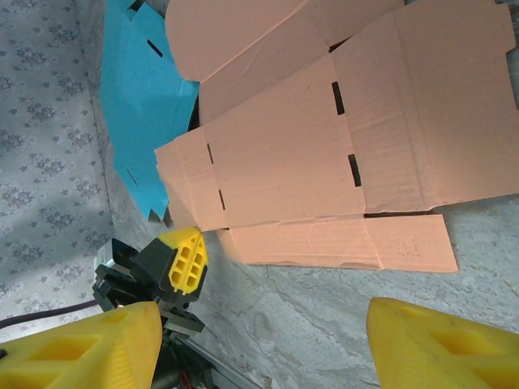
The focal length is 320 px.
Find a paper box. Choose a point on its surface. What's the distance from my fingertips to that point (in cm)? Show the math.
Where the fingertips would meet: pixel (264, 314), depth ≈ 9.3 cm
Paper box: pixel (325, 170), depth ≈ 20.7 cm
Ahead = object depth - fingertip depth = 20.7 - 9.3 = 11.4 cm
Right of the fingertips ≈ 4.1 cm
Down from the fingertips ≈ -5.1 cm
Straight-line distance = sqrt(ahead^2 + right^2 + down^2) = sqrt(11.4^2 + 4.1^2 + (-5.1)^2) = 13.1 cm
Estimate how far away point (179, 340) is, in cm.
49.2
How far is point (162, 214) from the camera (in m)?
0.42
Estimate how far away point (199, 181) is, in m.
0.32
